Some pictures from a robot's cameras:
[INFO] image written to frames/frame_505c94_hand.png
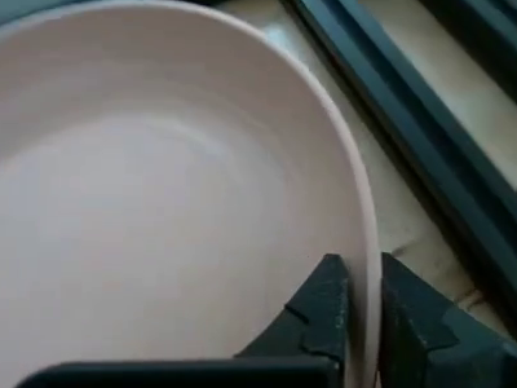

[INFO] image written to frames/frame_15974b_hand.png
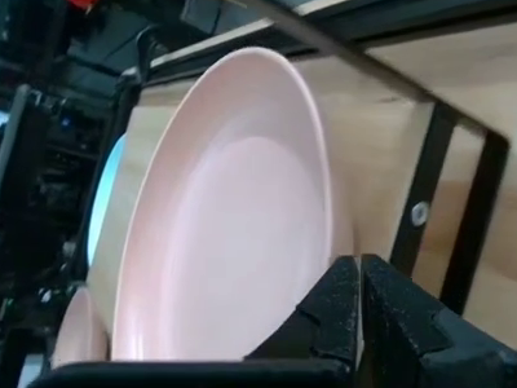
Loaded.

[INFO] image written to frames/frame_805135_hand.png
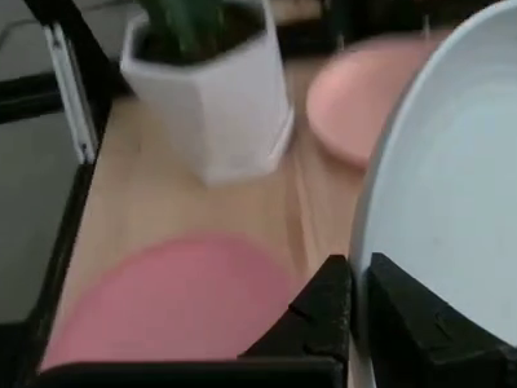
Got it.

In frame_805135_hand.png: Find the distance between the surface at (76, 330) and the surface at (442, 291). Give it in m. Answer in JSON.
{"estimate_m": 0.328}
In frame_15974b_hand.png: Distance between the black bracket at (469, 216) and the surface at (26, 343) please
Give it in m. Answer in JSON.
{"estimate_m": 0.705}
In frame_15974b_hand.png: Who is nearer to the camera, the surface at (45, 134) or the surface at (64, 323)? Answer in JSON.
{"estimate": "surface at (64, 323)"}
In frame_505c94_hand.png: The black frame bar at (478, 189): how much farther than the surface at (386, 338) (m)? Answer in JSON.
{"estimate_m": 0.053}
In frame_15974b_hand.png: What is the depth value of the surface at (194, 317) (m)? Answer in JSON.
{"estimate_m": 0.237}
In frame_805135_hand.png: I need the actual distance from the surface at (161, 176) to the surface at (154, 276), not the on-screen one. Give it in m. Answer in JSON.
{"estimate_m": 0.129}
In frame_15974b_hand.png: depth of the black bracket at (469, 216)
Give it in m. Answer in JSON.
{"estimate_m": 0.148}
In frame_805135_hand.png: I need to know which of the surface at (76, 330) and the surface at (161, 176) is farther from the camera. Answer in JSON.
{"estimate": "surface at (161, 176)"}
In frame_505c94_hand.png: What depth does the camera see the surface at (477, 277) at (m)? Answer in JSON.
{"estimate_m": 0.121}
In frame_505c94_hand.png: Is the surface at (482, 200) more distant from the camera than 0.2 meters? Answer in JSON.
{"estimate": false}
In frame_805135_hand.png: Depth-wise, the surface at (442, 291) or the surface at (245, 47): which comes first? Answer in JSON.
{"estimate": "surface at (442, 291)"}
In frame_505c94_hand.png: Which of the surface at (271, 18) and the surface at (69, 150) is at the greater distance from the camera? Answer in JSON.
{"estimate": "surface at (271, 18)"}
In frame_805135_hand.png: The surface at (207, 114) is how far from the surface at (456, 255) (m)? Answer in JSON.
{"estimate_m": 0.264}
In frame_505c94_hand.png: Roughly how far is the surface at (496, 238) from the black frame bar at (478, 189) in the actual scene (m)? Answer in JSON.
{"estimate_m": 0.018}
